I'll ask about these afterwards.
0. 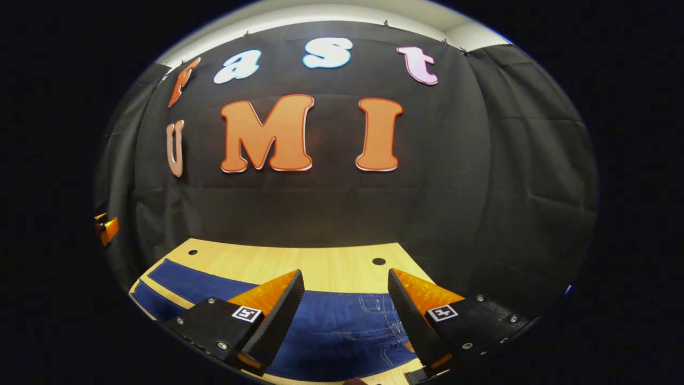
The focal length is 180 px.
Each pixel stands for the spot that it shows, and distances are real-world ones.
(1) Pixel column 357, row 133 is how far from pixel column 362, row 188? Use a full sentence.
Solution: The Euclidean distance from pixel column 362, row 188 to pixel column 357, row 133 measures 213 millimetres.
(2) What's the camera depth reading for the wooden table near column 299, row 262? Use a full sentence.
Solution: The wooden table near column 299, row 262 sits 604 millimetres from the camera.
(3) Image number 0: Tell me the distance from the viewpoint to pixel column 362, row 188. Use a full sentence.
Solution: The distance from the camera to pixel column 362, row 188 is 590 millimetres.
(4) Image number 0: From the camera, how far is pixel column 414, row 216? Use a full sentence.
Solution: The camera is separated from pixel column 414, row 216 by 670 millimetres.
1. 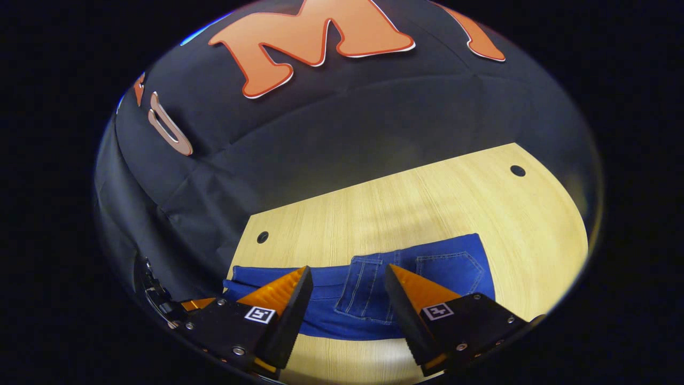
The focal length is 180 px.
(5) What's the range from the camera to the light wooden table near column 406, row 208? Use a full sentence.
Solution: The light wooden table near column 406, row 208 is at a depth of 416 millimetres.
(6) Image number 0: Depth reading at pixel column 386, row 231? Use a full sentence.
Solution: Pixel column 386, row 231 has a depth from the camera of 683 millimetres.
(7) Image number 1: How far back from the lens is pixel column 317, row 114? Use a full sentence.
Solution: The distance between the lens and pixel column 317, row 114 is 327 millimetres.
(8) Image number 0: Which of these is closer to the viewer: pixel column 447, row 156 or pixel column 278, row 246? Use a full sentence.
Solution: When pixel column 447, row 156 and pixel column 278, row 246 are compared by distance to the camera, the closer is pixel column 447, row 156.
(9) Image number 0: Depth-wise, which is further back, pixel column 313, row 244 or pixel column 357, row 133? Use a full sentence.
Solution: Of pixel column 313, row 244 and pixel column 357, row 133, the more remote from the camera is pixel column 313, row 244.
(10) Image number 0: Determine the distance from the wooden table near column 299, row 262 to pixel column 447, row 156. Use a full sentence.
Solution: In the real scene, the wooden table near column 299, row 262 and pixel column 447, row 156 are separated by 751 millimetres, point to point.
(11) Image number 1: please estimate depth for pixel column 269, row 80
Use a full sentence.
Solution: The depth of pixel column 269, row 80 is 240 millimetres.
